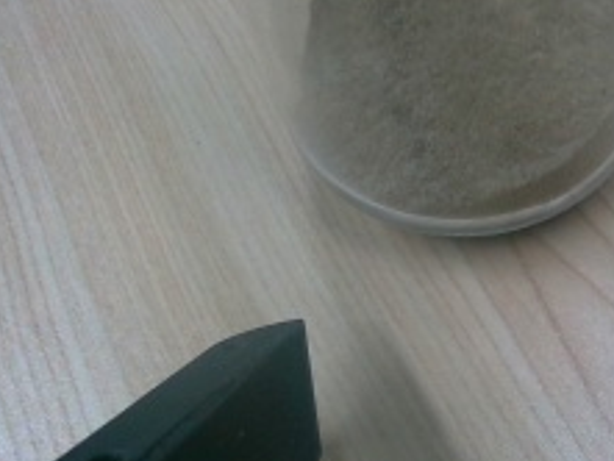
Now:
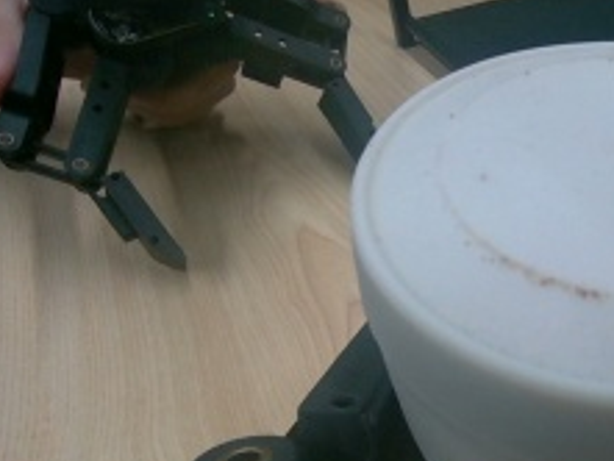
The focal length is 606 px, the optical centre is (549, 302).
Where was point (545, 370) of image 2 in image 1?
out of view
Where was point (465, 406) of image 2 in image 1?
out of view
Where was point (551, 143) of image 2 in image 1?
out of view
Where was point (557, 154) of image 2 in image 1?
out of view
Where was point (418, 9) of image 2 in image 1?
out of view
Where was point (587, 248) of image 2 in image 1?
out of view
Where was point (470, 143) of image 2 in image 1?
out of view
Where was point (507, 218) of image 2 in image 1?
out of view
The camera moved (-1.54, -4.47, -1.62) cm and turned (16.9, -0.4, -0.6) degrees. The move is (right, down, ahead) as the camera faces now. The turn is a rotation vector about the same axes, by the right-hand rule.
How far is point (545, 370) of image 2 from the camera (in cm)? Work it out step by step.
Match in image 1: out of view, so can't triangulate
Depth by eye ≈ 4.9 cm
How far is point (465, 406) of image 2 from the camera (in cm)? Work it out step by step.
Match in image 1: out of view, so can't triangulate
Depth by eye ≈ 5.5 cm
